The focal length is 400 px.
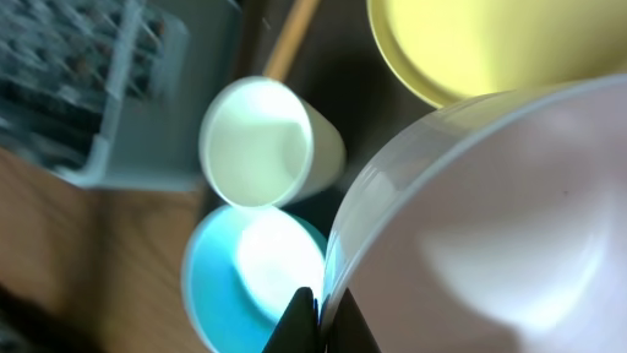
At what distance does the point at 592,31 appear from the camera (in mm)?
234

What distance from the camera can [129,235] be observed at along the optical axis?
39.4 centimetres

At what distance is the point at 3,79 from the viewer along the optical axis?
1.482 ft

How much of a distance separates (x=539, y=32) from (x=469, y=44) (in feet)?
0.137

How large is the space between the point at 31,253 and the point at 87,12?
277 mm

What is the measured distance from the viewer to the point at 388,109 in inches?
11.30

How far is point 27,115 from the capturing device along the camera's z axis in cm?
40.6

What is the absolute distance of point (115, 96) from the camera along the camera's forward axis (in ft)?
0.873

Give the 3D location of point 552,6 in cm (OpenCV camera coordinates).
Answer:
(15.0, -10.6, 24.5)

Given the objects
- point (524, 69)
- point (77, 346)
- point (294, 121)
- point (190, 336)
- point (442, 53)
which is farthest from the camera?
point (77, 346)

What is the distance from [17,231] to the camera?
1.535 ft

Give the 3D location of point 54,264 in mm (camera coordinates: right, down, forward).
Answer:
(-286, 97, 440)

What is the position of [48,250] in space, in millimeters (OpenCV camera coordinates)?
(-296, 83, 444)

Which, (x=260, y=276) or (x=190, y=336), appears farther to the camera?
(x=190, y=336)

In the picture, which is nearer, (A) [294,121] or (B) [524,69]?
(B) [524,69]

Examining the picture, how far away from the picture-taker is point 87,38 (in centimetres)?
39.7

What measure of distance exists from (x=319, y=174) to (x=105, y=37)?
28.0 cm

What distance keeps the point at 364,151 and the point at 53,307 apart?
1.286ft

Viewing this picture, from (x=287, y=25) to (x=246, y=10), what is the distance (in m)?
0.040

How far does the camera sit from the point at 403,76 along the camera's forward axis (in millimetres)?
266

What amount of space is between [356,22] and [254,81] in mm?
110

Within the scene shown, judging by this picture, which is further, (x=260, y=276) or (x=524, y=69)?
(x=260, y=276)

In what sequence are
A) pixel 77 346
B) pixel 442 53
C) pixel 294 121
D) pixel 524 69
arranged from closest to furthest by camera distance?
pixel 524 69 < pixel 442 53 < pixel 294 121 < pixel 77 346
